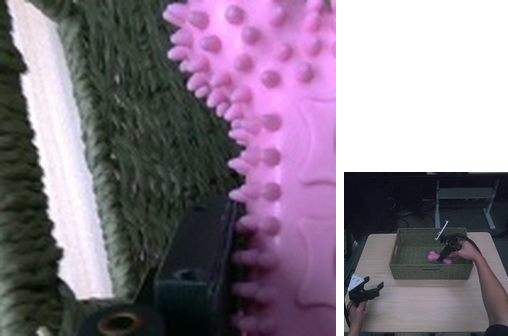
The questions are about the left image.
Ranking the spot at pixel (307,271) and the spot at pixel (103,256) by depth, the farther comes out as the spot at pixel (103,256).
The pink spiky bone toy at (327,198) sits 0.07 meters from the camera.
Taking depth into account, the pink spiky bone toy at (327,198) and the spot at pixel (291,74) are 0.02 meters apart.
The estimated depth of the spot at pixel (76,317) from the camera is 0.09 meters.
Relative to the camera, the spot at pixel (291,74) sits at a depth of 0.08 meters.
